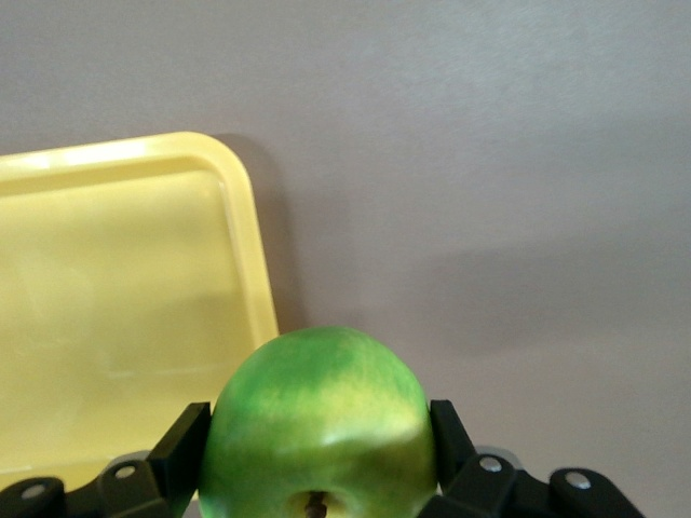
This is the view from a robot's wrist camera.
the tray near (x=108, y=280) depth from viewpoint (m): 0.290
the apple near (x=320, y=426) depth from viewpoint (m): 0.119
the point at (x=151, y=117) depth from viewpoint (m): 0.265
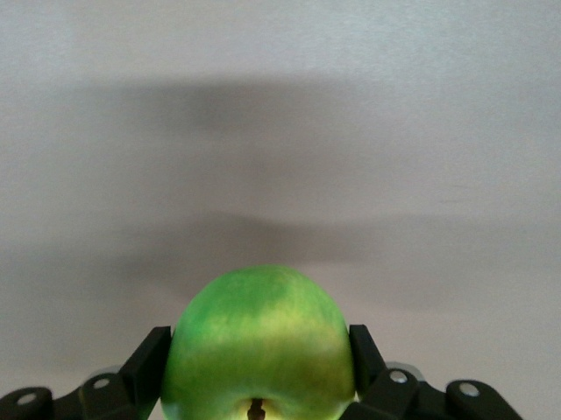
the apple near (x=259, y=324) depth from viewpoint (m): 0.121
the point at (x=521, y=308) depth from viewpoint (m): 0.262
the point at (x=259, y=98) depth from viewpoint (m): 0.214
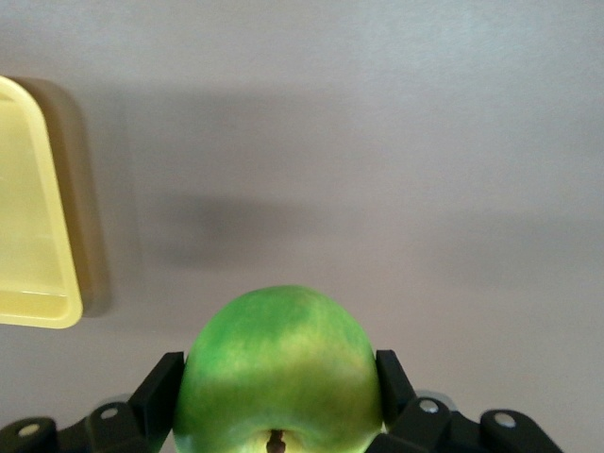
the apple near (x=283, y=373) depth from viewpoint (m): 0.119
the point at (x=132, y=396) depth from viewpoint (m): 0.116
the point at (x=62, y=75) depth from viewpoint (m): 0.323
